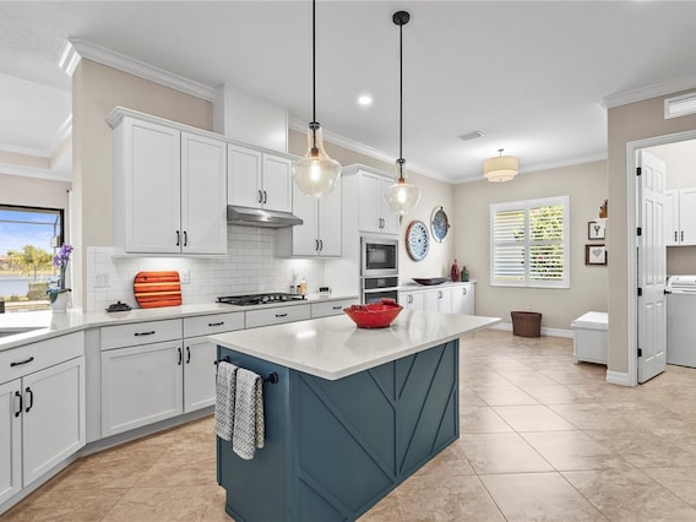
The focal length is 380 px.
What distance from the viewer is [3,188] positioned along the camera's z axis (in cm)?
550

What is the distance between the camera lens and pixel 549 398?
3534 mm

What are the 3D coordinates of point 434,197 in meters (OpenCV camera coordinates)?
(1.62, -1.18, 7.06)

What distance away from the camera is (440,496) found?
2.10 m

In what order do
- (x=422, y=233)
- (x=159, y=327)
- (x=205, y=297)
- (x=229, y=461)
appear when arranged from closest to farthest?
(x=229, y=461), (x=159, y=327), (x=205, y=297), (x=422, y=233)

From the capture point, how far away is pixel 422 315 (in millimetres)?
2784

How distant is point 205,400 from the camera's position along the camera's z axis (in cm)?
313

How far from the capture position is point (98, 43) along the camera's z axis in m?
2.94

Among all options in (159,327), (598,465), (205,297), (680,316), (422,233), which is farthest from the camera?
(422,233)

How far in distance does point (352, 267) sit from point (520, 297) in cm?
373

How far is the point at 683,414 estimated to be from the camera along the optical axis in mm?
3095

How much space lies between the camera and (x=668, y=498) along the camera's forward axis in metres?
2.03

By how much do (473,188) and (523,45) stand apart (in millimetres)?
4507

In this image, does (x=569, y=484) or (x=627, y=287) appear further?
(x=627, y=287)

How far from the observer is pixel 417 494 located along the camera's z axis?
2126mm

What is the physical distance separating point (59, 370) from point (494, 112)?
4.55 m

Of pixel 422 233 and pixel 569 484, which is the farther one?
pixel 422 233

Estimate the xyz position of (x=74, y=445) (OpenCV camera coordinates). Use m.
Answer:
(-1.72, 1.16, 2.44)

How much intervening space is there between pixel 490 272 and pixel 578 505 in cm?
538

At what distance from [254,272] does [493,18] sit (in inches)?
122

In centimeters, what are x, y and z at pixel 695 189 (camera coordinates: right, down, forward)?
(432, -89, 459)

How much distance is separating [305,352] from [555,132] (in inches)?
190

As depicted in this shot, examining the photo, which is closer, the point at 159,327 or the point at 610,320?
the point at 159,327
